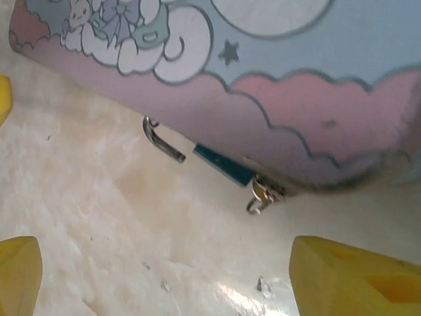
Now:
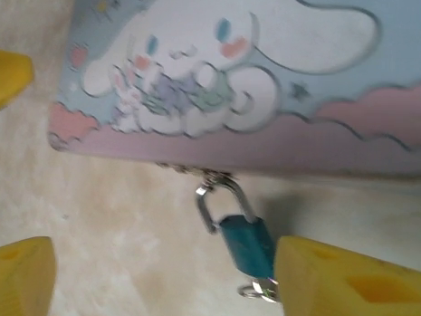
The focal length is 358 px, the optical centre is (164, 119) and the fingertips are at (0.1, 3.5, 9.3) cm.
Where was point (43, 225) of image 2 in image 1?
[27, 152]
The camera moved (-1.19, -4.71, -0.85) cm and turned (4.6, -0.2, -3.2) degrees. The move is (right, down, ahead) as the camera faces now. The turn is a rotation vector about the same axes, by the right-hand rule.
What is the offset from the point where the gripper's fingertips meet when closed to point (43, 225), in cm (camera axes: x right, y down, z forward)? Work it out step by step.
In image 1: (27, 152)
Lens distortion: small
Without the rotation = (27, 152) rotated by (-4.6, 0.2, 3.2) degrees = (25, 173)
Disparity in y = 173 - 225 = -52 px
Pixels from centre = 173 - 119 = 54 px
Depth = (focal length * move down - pixels from centre * move ahead) / disparity = (358 * (-4.71) - 54 * (-0.85)) / (-52) = (-1686.18 - (-45.9)) / (-52) = -1640.28 / (-52) = 31.5 cm
Right of the camera ~ -10.8 cm
Down from the camera ~ 9.4 cm
From the fingertips = (right, down, depth) - fingertips = (-10.8, 9.4, 31.5) - (0.1, 3.5, 9.3) = (-10.9, 5.9, 22.2) cm
Between the fingers? no
